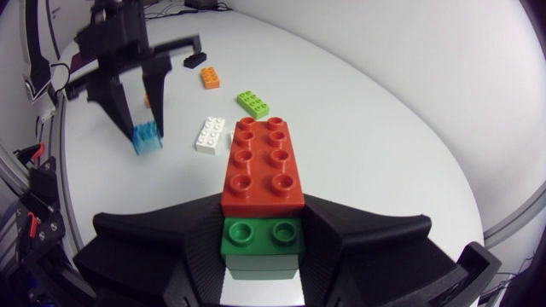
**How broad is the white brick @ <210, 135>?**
I'd estimate 3.3 cm.

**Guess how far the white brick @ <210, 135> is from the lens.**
Close to 29.9 cm.

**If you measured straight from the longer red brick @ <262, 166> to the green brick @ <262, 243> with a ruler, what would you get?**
It's about 3.3 cm.

